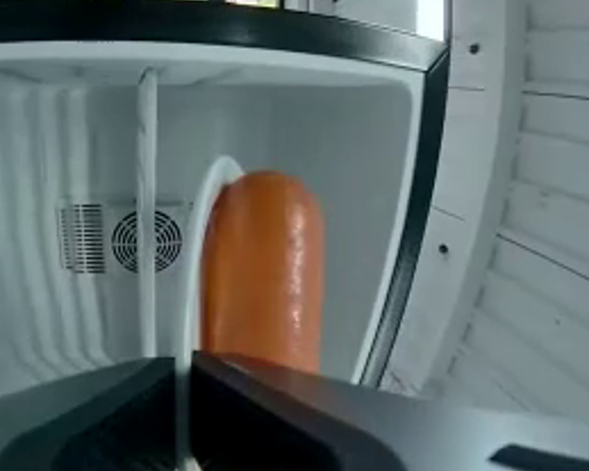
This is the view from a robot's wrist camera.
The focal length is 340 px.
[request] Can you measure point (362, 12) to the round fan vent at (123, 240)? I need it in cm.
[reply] 288.7cm
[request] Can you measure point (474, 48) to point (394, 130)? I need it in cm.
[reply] 205.0cm
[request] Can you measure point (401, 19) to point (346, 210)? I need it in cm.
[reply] 251.9cm
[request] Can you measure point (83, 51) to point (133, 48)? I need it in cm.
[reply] 2.3cm
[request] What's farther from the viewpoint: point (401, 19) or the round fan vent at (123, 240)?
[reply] point (401, 19)
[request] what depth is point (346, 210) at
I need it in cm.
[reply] 26.5cm
